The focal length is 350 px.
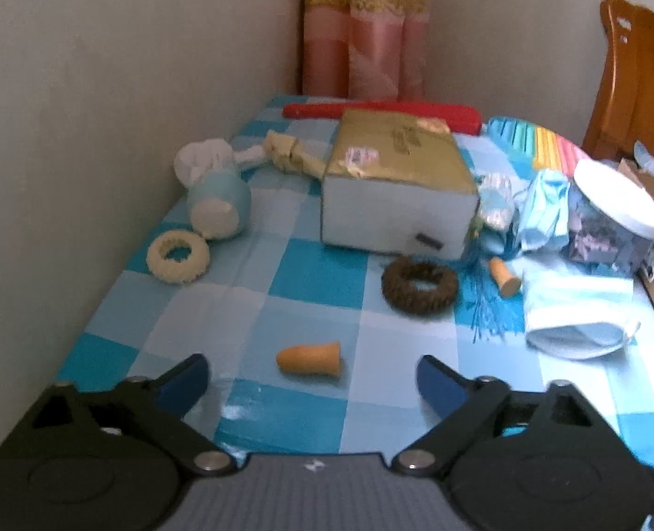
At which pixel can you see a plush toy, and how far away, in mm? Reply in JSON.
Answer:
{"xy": [217, 202], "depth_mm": 212}

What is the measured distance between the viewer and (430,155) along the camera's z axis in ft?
0.712

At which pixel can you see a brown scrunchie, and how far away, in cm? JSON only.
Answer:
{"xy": [418, 287], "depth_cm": 21.0}

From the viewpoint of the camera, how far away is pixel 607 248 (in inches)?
8.60

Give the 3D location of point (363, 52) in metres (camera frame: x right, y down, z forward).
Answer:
(0.063, -0.359, 0.504)

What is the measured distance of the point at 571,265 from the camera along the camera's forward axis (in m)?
0.240

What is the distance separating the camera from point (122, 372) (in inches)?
6.08

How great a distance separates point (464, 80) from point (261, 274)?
1.129 m

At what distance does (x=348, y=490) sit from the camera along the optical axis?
0.169ft

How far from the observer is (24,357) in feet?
0.416

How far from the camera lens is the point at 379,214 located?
211 mm

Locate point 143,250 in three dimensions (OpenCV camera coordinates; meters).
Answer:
(-0.133, -0.011, 0.229)

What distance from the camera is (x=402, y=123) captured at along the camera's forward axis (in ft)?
0.845

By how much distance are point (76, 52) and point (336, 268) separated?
209 millimetres

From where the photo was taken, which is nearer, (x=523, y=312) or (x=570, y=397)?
(x=570, y=397)

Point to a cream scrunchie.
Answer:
(176, 255)

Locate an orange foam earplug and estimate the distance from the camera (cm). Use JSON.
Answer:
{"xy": [309, 359], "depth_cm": 15.9}

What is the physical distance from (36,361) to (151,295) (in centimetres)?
8.6

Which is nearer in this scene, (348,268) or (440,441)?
(440,441)

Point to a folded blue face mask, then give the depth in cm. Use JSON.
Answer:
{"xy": [577, 313], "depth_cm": 16.6}

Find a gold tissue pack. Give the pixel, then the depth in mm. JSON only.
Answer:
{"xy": [396, 183], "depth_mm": 195}

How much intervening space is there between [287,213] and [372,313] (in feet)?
0.362
